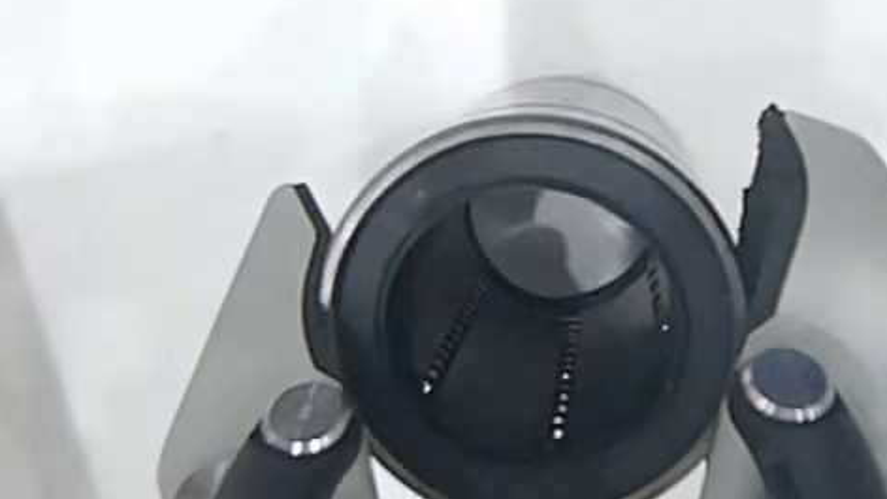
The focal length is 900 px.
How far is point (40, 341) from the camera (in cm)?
19.2
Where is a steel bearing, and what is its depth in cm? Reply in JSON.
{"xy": [533, 362], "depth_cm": 12.8}
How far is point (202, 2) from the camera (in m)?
0.173
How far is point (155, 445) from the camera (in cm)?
19.3
